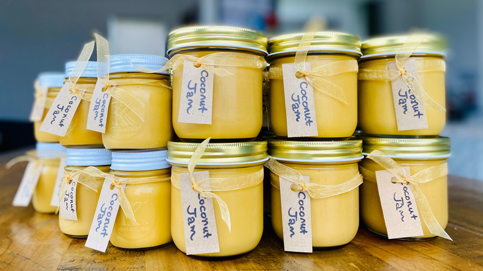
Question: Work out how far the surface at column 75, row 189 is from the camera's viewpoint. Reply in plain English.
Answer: 0.402 m from the camera.

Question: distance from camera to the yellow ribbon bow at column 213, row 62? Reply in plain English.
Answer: 0.357 m.

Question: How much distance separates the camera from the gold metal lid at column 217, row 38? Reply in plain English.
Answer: Roughly 0.358 m.

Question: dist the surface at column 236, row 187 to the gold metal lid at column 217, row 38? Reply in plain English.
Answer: About 0.128 m apart.

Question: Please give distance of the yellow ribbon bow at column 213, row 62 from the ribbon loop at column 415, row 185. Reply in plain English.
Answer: 0.218 m or so.

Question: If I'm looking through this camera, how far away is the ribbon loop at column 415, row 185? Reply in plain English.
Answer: Its depth is about 0.389 m.

